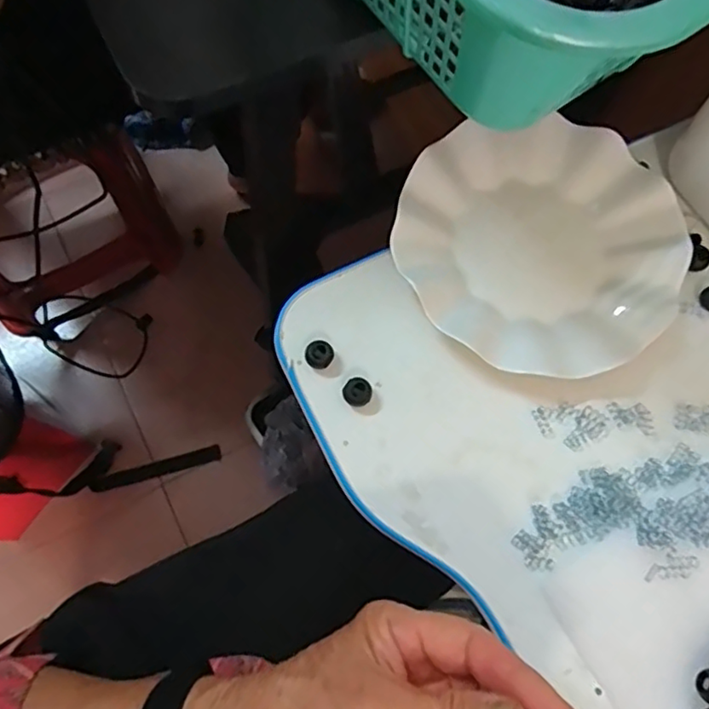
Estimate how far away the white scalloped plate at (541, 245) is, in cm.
38.9
